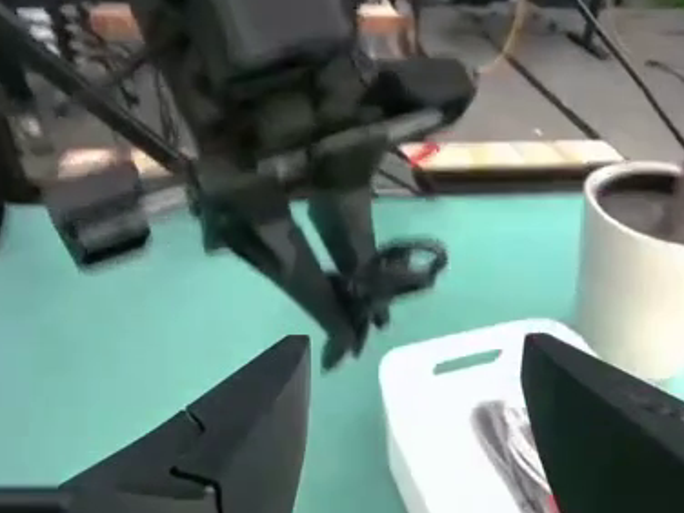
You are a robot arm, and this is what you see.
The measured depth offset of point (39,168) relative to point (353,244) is 446 mm.
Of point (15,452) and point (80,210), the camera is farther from point (15,452).
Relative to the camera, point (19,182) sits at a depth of 643 mm.
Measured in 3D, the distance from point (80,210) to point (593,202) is 336 mm.
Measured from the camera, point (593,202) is 413 mm away.
